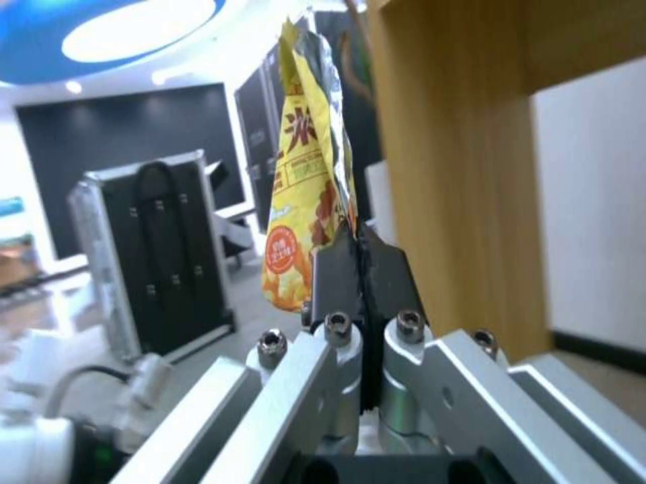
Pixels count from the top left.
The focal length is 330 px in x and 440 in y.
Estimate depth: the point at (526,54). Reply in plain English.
60.4 cm from the camera.

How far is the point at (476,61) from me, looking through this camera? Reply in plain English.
It's 52.5 cm away.

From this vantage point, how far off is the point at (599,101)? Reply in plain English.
That's 75.5 cm.

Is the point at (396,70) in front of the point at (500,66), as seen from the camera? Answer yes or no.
yes

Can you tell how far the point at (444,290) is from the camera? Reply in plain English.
Estimated at 50.7 cm.

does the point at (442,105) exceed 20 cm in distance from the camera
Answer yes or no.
yes

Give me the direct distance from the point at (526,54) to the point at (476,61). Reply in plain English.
Roughly 15.9 cm.

